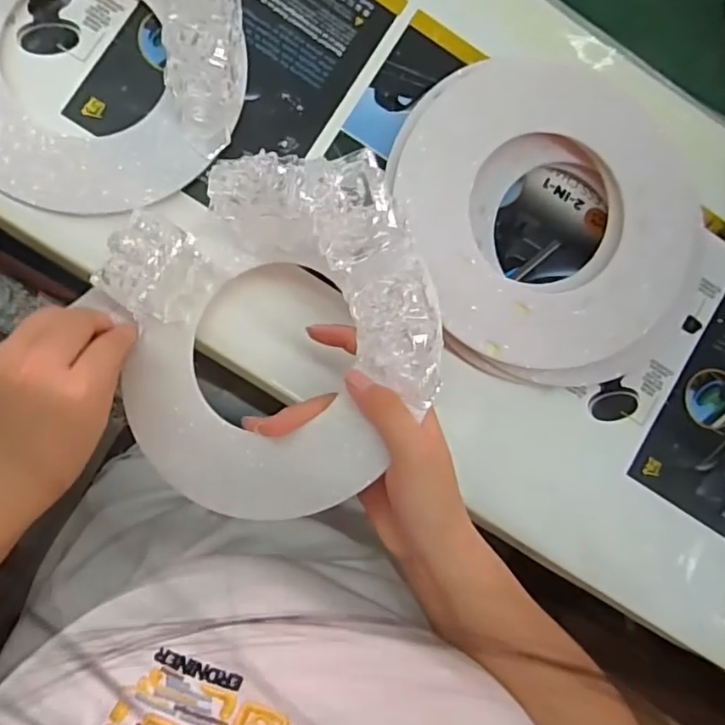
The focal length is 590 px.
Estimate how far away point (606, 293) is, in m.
0.369
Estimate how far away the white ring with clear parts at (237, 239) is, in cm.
32.0
